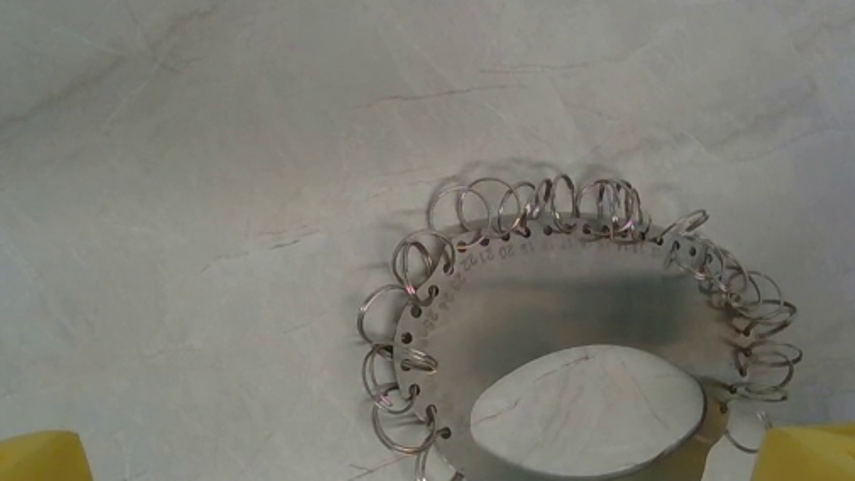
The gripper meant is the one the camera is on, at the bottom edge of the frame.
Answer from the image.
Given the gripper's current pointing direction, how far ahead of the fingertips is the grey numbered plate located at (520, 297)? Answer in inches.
5.7 inches ahead.
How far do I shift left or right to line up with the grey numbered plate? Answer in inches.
Roughly 1.5 inches right.
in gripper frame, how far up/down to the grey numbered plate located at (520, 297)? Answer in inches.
It's 2.6 inches down.
